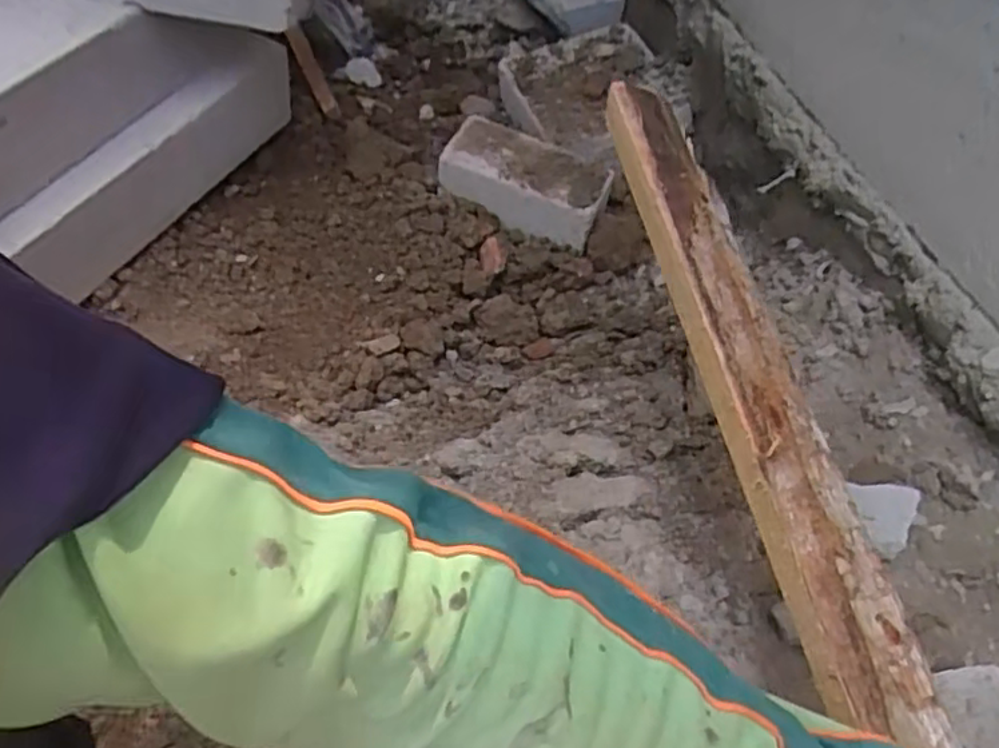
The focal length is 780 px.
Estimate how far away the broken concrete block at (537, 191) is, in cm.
96.1
